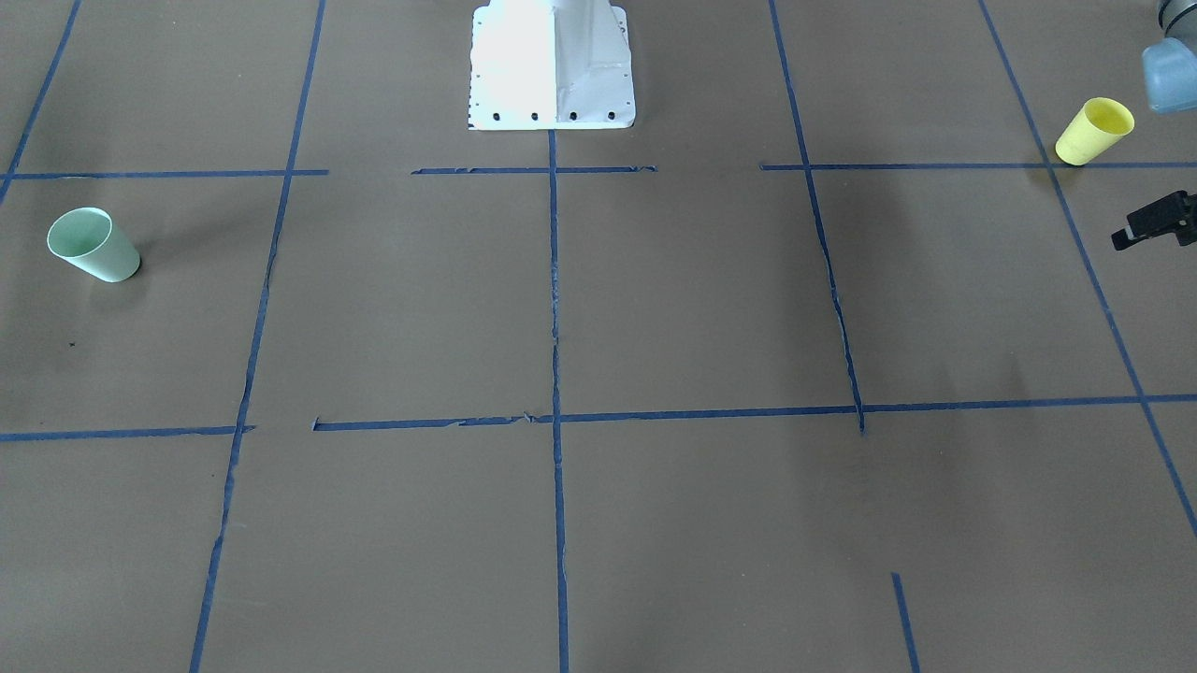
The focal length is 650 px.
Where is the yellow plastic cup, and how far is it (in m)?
(1101, 123), 0.998 m
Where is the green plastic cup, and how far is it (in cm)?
(89, 238), 86.6 cm
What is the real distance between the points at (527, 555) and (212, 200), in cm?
69.4
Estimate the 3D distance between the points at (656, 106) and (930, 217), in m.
0.462
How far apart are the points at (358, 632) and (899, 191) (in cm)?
96.8
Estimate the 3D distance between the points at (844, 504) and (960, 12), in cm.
95.9
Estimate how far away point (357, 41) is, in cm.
108.6
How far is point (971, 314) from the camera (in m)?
0.925
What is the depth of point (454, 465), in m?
0.808
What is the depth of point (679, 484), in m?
0.809
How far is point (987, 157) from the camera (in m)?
1.050
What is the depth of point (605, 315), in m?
0.901
